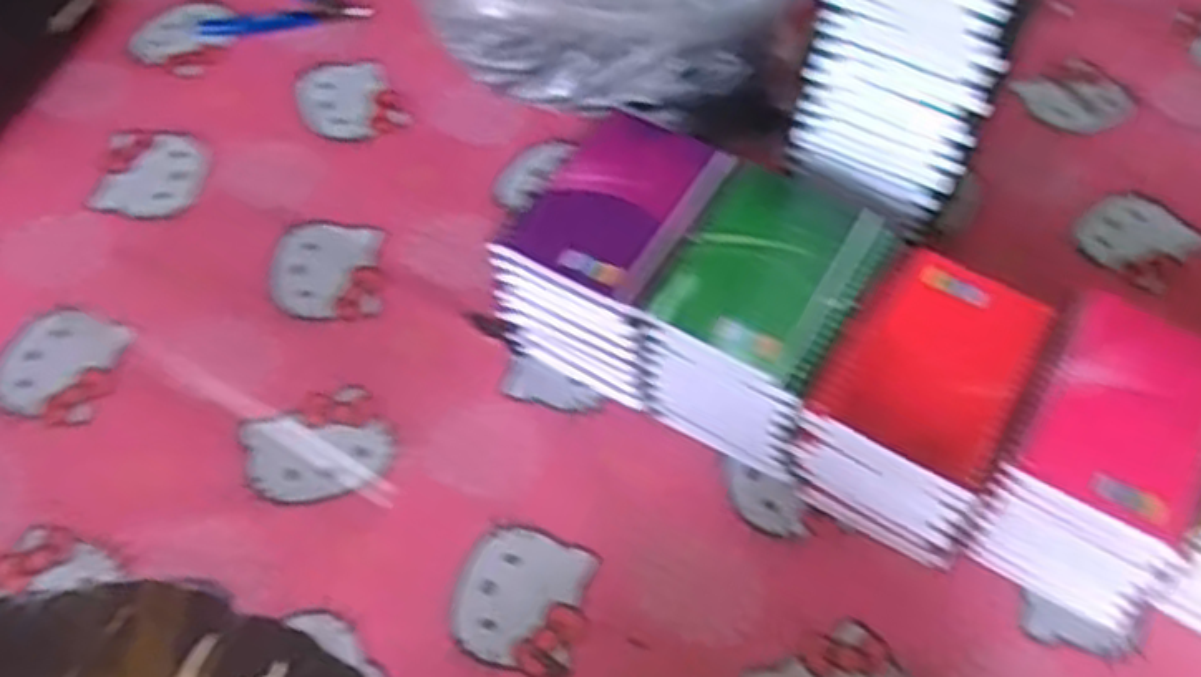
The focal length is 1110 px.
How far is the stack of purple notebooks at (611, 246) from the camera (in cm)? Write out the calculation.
Edges: (638, 121), (527, 399)
Actual size ≈ 18.0 cm
Apparent size = sqrt((638 - 527)^2 + (399 - 121)^2) = 299 px
Distance from the camera = focal length * actual size / apparent size = 1110 * 18.0 / 299 = 66.8 cm
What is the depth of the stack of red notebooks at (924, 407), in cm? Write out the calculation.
Edges: (978, 273), (856, 531)
Actual size ≈ 15.7 cm
Apparent size = sqrt((978 - 856)^2 + (531 - 273)^2) = 285 px
Distance from the camera = focal length * actual size / apparent size = 1110 * 15.7 / 285 = 61.1 cm
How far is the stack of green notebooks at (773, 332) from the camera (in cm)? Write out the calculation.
Edges: (816, 187), (697, 441)
Actual size ≈ 16.5 cm
Apparent size = sqrt((816 - 697)^2 + (441 - 187)^2) = 280 px
Distance from the camera = focal length * actual size / apparent size = 1110 * 16.5 / 280 = 65.4 cm
